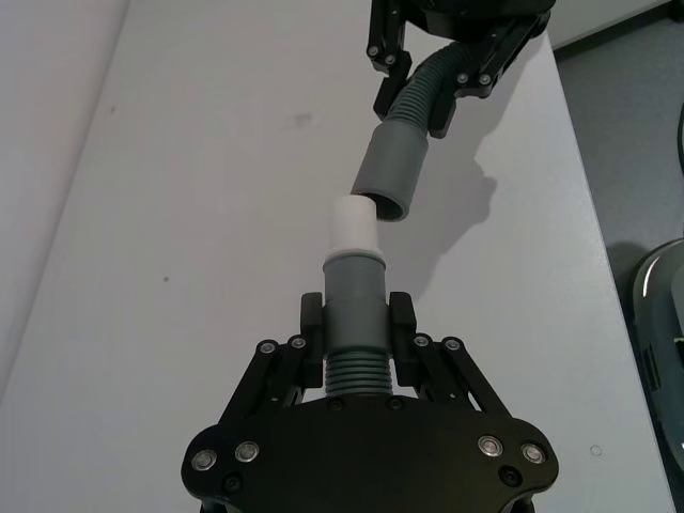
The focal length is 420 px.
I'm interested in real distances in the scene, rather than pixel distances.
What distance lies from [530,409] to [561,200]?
0.424 feet

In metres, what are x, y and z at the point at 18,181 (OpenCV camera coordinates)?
(-0.326, -0.069, 0.418)

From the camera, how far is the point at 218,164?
0.39 m

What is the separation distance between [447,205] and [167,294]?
0.756 feet

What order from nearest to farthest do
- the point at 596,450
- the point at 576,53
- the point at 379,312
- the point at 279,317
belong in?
the point at 379,312 → the point at 596,450 → the point at 279,317 → the point at 576,53

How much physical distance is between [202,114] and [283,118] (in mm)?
97

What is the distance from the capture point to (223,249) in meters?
0.34

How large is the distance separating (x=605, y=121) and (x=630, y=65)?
169 mm

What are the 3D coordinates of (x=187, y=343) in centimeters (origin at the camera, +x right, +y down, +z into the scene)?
(-11.7, 7.0, 31.4)

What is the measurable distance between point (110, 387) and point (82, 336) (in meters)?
0.06

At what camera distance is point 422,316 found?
0.26 metres

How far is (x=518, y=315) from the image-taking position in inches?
9.55

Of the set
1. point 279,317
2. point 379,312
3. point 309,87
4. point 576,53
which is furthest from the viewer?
point 576,53

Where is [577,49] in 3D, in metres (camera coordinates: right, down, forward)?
(0.584, -0.500, 1.041)

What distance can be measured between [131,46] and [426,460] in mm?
599

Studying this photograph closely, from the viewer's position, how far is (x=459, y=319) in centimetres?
25.4

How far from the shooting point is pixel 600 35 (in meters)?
1.03

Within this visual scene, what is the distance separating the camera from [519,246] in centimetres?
26.0

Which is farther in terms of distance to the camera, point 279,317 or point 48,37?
point 48,37

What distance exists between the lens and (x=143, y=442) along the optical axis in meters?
0.29

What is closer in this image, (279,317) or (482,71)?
(482,71)

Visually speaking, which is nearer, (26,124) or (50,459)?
(50,459)

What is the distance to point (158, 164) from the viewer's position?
0.41 meters
